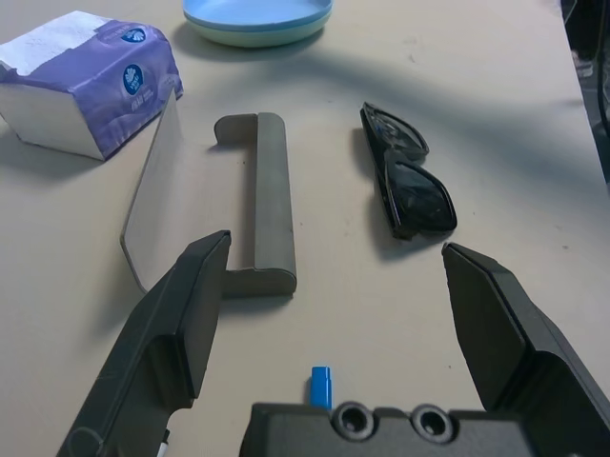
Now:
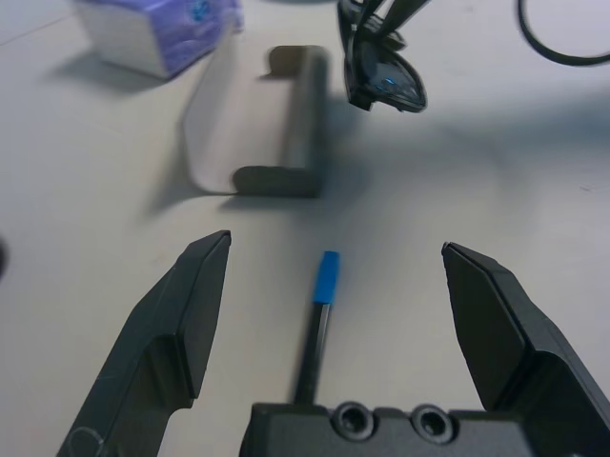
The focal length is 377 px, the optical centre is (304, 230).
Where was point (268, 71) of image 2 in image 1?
[216, 141]
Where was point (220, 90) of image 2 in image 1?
[167, 174]
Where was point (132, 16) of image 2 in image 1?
[56, 98]
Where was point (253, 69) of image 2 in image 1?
[199, 139]
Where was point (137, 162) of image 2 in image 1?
[75, 267]
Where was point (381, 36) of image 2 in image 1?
moved
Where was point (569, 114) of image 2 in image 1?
[530, 163]
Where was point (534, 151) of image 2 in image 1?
[507, 208]
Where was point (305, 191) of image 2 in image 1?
[278, 287]
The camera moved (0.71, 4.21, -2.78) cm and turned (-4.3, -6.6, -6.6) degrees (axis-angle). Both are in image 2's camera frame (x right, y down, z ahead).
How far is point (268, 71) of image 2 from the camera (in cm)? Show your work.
Same point in image 1: (216, 141)
Lens distortion: small
With the camera's turn undone = (216, 141) rotated by (4.3, 6.6, 6.6) degrees = (272, 105)
Parallax in y = 105 - 71 = 34 px
Pixels from centre = 105 - 230 = -125 px
Depth = (focal length * move down - pixels from centre * move ahead) / parallax = (377 * 4.21 - (-125) * (-2.78)) / 34 = (1587.17 - 347.5) / 34 = 1239.67 / 34 = 36.5 cm
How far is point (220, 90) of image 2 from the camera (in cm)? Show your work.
Same point in image 1: (167, 174)
Lens distortion: small
With the camera's turn undone = (167, 174) rotated by (4.3, 6.6, 6.6) degrees = (221, 134)
Parallax in y = 134 - 90 = 44 px
Pixels from centre = 134 - 230 = -96 px
Depth = (focal length * move down - pixels from centre * move ahead) / parallax = (377 * 4.21 - (-96) * (-2.78)) / 44 = (1587.17 - 266.88) / 44 = 1320.29 / 44 = 30.0 cm
